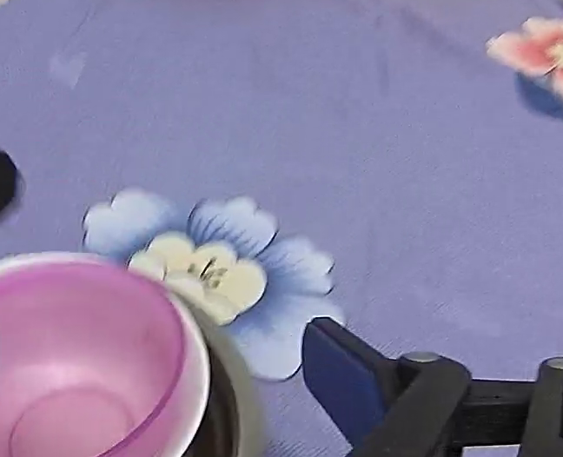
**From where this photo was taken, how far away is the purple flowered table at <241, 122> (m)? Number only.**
0.411

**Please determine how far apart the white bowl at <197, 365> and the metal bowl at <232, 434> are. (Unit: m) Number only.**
0.028

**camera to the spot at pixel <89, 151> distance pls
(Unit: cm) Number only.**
37.3

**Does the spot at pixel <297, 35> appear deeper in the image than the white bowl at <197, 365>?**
yes

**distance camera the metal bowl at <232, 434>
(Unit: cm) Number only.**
20.8

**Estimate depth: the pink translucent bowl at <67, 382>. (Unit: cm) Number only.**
23.7

